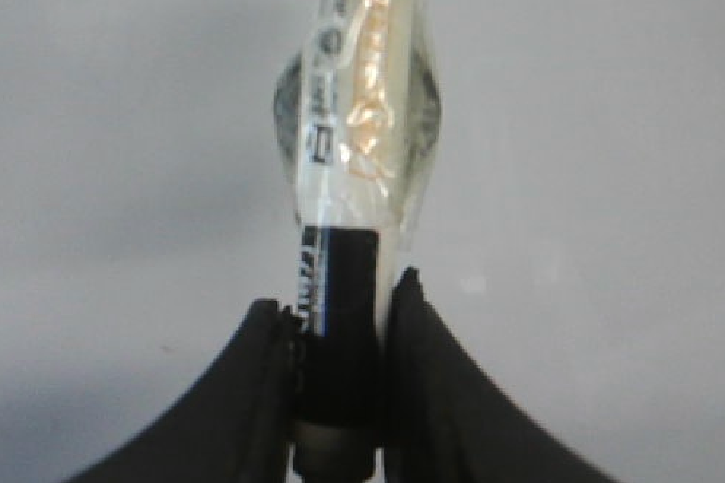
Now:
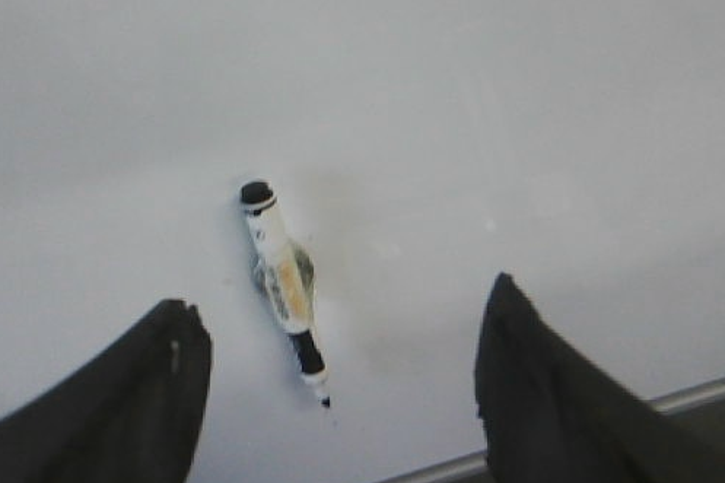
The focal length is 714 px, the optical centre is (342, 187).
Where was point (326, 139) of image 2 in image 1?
hidden
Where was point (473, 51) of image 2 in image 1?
[579, 93]
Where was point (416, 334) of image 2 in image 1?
hidden
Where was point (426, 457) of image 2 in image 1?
out of view
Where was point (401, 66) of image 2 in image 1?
[476, 95]
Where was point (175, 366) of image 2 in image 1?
on the gripper
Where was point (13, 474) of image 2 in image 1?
on the gripper
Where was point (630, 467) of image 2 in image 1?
on the gripper
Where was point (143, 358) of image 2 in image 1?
on the gripper
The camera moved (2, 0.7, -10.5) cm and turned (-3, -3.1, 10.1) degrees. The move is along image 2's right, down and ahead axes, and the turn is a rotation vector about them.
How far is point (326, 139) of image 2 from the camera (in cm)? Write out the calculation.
Same point in image 1: hidden, so can't triangulate
Estimated depth ≈ 33.0 cm
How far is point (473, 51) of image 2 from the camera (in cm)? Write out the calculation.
Same point in image 1: (579, 93)
Lens distortion: small
Corrected for the turn = (579, 93) rotated by (3, 3.1, -10.1) degrees = (601, 8)
Disparity in x = 601 − 473 = 128 px
Pixels from centre = 601 − 342 = 259 px
Depth = (focal length × move right − pixels from centre × move ahead) ÷ disparity = (714 × 2 − 259 × (-10.5)) ÷ 128 = (1428 − (-2719.5)) ÷ 128 = 4147.5 ÷ 128 = 32.4 cm
